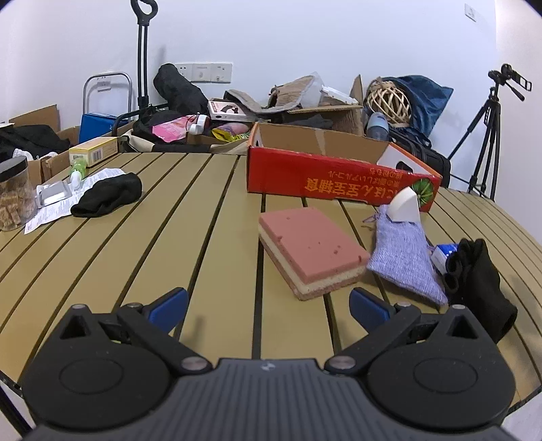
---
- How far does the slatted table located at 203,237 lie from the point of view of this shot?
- About 10.7 in
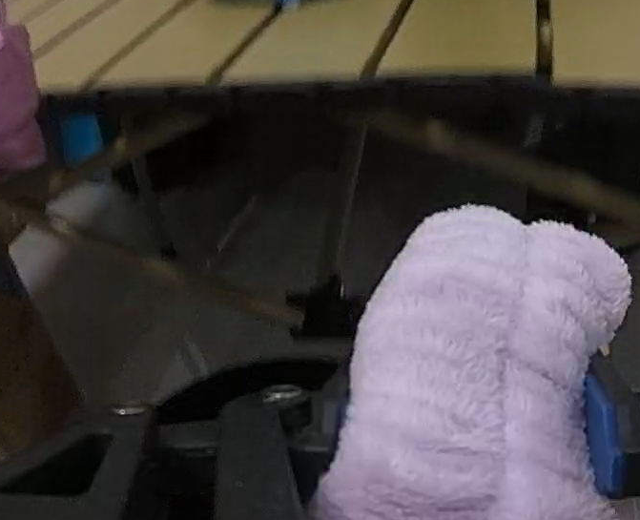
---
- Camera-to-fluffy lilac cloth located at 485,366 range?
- About 4.2 in
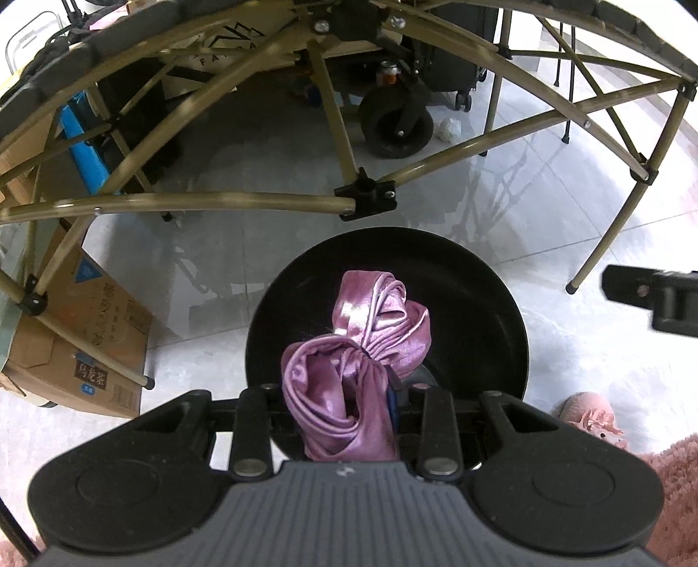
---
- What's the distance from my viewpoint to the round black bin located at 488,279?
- About 10.0 in
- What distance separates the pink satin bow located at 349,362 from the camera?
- About 4.7 in
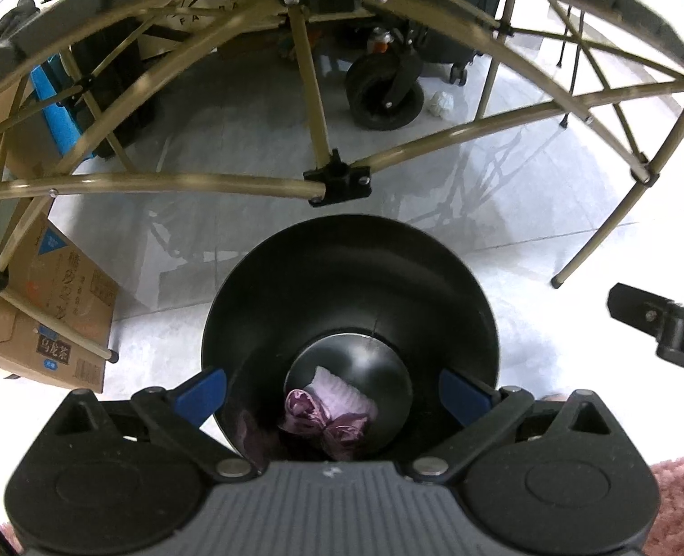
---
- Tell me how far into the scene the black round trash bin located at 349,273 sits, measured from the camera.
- About 13.0 in
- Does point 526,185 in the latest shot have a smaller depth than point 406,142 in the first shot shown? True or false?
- False
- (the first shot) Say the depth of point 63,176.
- About 15.5 in
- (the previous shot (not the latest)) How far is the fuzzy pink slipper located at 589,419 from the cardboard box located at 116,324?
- About 30.2 in
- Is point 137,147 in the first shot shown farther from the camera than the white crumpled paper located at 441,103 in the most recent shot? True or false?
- False
